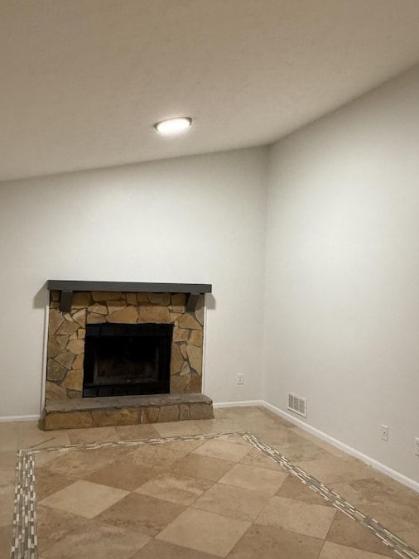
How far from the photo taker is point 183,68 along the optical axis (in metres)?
2.47

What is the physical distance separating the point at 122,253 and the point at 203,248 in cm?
82

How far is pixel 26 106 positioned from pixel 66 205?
2.08 metres

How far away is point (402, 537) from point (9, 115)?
296 centimetres

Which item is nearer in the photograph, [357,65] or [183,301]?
[357,65]

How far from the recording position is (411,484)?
3122mm

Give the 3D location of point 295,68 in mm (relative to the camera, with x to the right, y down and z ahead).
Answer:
(511, -1258, 2881)

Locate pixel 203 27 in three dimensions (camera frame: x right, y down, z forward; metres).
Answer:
(-0.03, -1.08, 2.07)

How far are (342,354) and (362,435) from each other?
0.60 meters

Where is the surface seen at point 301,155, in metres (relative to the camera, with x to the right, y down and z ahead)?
(0.85, -1.16, 4.54)

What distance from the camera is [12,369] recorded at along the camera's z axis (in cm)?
436

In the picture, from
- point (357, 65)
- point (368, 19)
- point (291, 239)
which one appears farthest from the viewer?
point (291, 239)

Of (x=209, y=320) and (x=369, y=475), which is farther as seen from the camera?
(x=209, y=320)

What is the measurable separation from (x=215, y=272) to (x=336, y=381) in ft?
5.63

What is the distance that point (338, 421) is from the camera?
388cm

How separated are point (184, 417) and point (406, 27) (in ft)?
11.4

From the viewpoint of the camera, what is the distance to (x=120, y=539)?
7.82ft

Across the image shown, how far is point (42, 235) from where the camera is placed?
14.7 ft

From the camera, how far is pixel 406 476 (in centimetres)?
317

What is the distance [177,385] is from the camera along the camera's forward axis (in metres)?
4.93

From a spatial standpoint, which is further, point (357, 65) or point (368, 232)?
point (368, 232)

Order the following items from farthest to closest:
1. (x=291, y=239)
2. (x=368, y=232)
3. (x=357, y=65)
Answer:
(x=291, y=239)
(x=368, y=232)
(x=357, y=65)

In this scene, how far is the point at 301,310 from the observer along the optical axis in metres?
4.49
